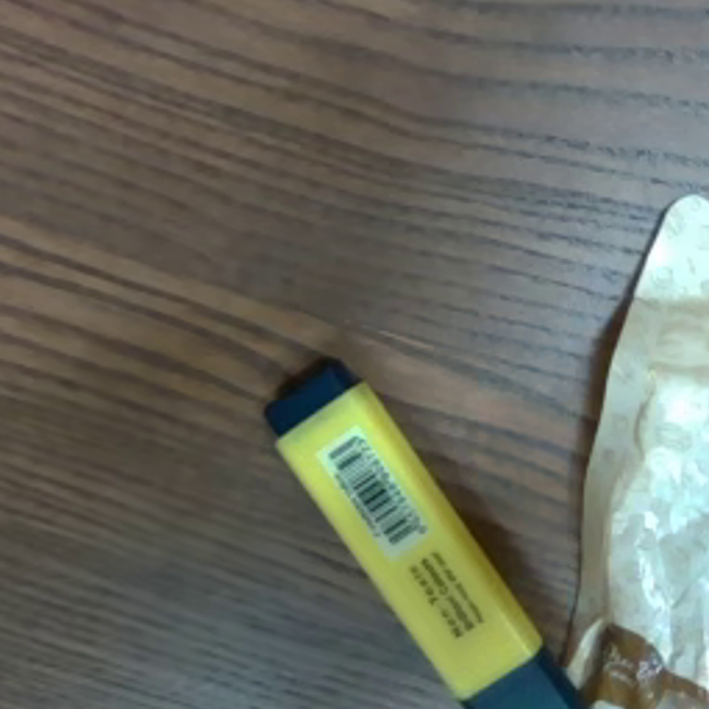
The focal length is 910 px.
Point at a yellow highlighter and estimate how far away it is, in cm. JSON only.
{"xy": [346, 451], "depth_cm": 20.4}
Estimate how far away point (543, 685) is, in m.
0.21
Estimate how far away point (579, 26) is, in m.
0.20
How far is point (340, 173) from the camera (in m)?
0.21
